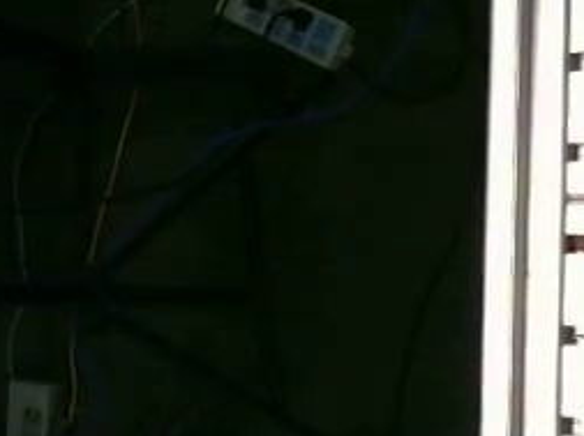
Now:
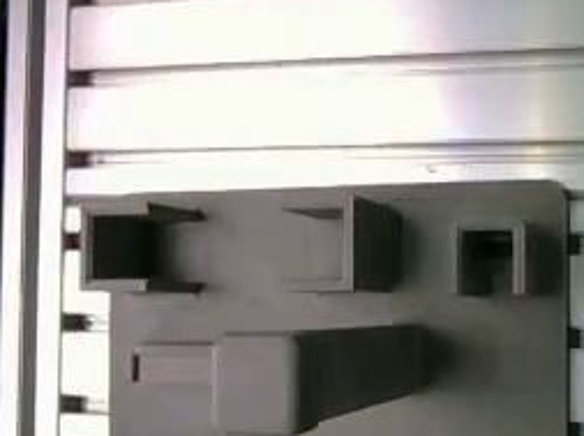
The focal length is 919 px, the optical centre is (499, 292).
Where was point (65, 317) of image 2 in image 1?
[563, 328]
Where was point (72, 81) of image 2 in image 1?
[570, 65]
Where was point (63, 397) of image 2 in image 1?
[561, 419]
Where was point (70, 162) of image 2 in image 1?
[568, 155]
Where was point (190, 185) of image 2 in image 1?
out of view
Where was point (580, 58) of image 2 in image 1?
out of view
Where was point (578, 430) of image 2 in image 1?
out of view
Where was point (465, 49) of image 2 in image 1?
out of view
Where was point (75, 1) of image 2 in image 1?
out of view
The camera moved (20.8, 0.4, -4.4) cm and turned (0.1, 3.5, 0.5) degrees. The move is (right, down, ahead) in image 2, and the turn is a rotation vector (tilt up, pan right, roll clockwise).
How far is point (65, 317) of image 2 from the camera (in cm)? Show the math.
Match in image 1: (563, 328)
Lens distortion: small
With the camera's turn undone = (563, 328) rotated by (-0.1, -3.5, -0.5) degrees = (507, 329)
Shift in x = 507 − 65 = 442 px
Pixels from centre = 507 − 499 = 8 px
Depth = (focal length × move right − pixels from centre × move ahead) / shift = (919 × 20.8 − 8 × (-4.4)) / 442 = (19115.2 − (-35.2)) / 442 = 19150.4 / 442 = 43.3 cm
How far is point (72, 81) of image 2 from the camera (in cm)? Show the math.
Match in image 1: (570, 65)
Lens distortion: small
With the camera's turn undone = (570, 65) rotated by (-0.1, -3.5, -0.5) degrees = (512, 67)
Shift in x = 512 − 72 = 440 px
Pixels from centre = 512 − 499 = 13 px
Depth = (focal length × move right − pixels from centre × move ahead) / shift = (919 × 20.8 − 13 × (-4.4)) / 440 = (19115.2 − (-57.2)) / 440 = 19172.4 / 440 = 43.6 cm
